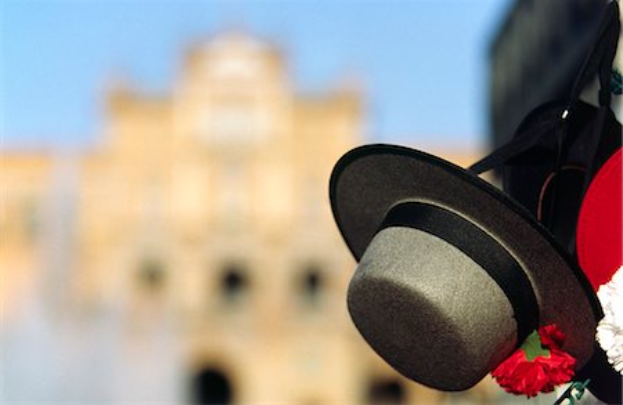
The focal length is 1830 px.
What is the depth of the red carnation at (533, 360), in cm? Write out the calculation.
Opposite edges: (505, 391), (563, 334)
Physical size ~ 7.7 cm
Size in pixels = sqrt((563 - 505)**2 + (391 - 334)**2) = 81 px
Depth = focal length * physical size / size in pixels = 1830 * 7.7 / 81 = 174.0 cm
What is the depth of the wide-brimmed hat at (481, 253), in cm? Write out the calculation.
Opposite edges: (347, 309), (600, 309)
Physical size ~ 24.0 cm
Size in pixels = 600 - 347 = 253 px
Depth = focal length * physical size / size in pixels = 1830 * 24.0 / 253 = 173.6 cm
